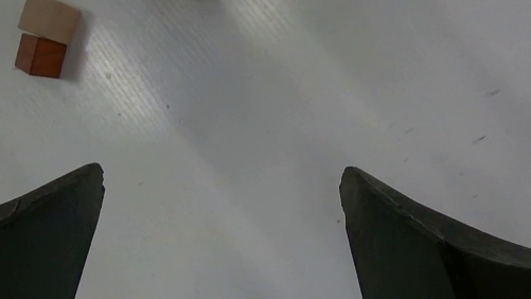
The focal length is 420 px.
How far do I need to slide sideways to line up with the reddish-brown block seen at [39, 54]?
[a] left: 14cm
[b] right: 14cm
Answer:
[a] left: 14cm
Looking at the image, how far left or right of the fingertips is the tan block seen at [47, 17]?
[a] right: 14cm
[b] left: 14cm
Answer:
[b] left: 14cm
